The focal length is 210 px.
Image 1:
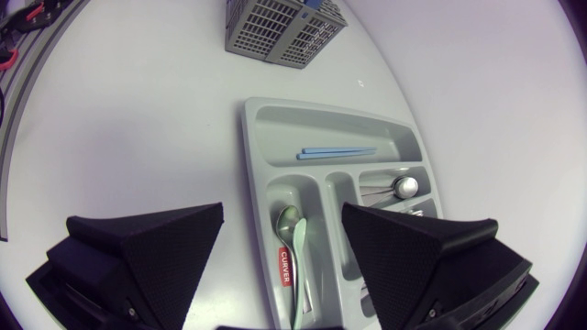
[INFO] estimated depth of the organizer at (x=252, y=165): 19.2 centimeters
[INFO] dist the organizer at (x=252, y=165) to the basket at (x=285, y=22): 19.1 centimeters
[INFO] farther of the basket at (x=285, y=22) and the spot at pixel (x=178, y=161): the basket at (x=285, y=22)
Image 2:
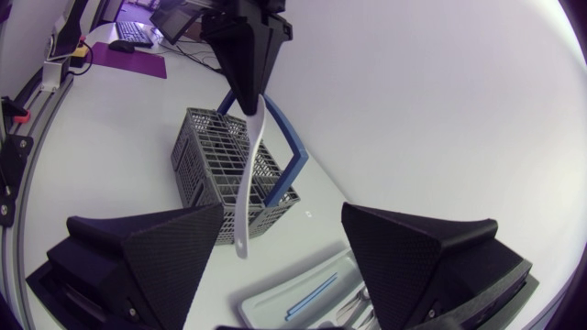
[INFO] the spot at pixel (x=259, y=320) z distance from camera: 23.5 centimeters
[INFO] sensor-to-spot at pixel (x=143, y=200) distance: 27.9 centimeters
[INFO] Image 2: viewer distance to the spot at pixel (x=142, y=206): 27.0 centimeters
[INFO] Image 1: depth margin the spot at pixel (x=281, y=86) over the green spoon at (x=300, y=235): 8.8 centimeters
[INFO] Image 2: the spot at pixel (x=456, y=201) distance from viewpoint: 48.1 centimeters
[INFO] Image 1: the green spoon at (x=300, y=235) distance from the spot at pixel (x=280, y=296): 7.4 centimeters
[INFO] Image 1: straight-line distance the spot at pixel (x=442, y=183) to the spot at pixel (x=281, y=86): 55.2 centimeters
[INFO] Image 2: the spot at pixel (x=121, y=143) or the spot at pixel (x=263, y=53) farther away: the spot at pixel (x=121, y=143)
